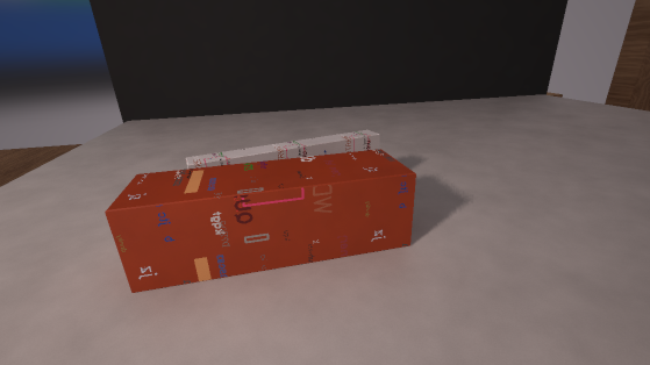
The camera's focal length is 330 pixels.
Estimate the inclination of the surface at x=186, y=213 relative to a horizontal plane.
90 deg
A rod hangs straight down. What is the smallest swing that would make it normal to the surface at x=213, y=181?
0 deg
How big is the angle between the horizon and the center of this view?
22 deg
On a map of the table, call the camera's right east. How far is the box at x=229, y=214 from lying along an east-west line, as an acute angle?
13 deg
